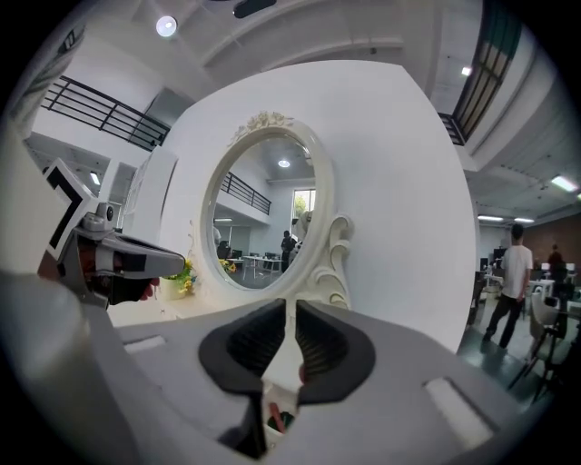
Operator: Which is the closer of the two, pixel [169, 253] or pixel [196, 225]?
Robot: In the comparison between pixel [169, 253] and pixel [196, 225], the closer to the camera is pixel [169, 253].
Operator: Which is the closer of the two, pixel [302, 190] or pixel [275, 142]?
Robot: In the comparison between pixel [302, 190] and pixel [275, 142], the closer to the camera is pixel [302, 190].
Operator: Which is the closer of the two, pixel [348, 151] or pixel [242, 107]?
Robot: In the comparison between pixel [348, 151] and pixel [242, 107], the closer to the camera is pixel [348, 151].
Operator: quick q: pixel [355, 148] under 70 centimetres from the cam? True or false?
Robot: true
Operator: how far pixel [242, 107] from pixel [302, 190]
Robot: The distance from pixel [242, 107] to pixel [302, 190] is 66.7 centimetres.
